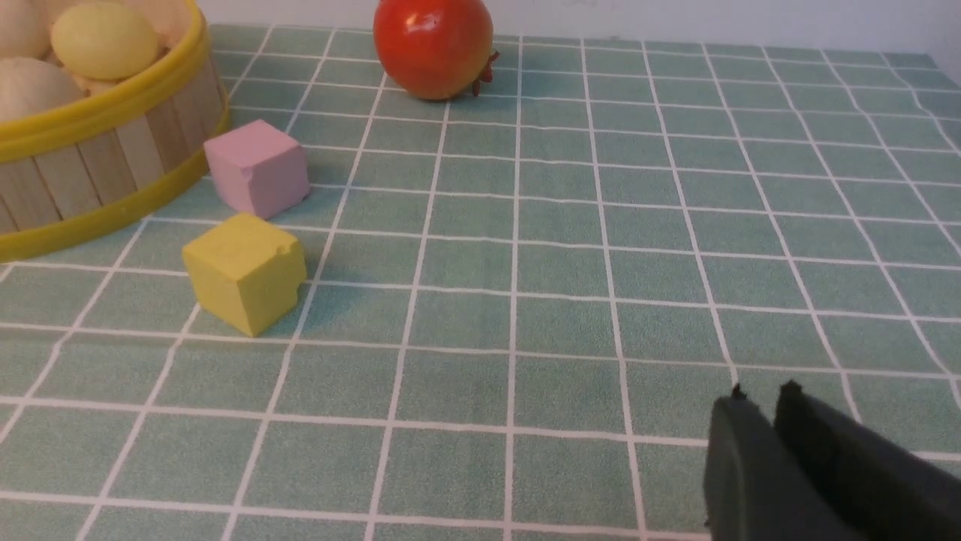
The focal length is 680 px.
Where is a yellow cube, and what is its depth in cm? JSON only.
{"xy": [245, 265], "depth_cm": 28.8}
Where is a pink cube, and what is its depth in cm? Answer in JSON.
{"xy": [255, 155], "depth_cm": 35.0}
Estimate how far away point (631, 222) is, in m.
0.381
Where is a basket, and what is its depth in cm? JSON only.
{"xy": [101, 158], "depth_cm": 33.4}
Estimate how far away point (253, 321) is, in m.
0.300
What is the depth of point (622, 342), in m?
0.314
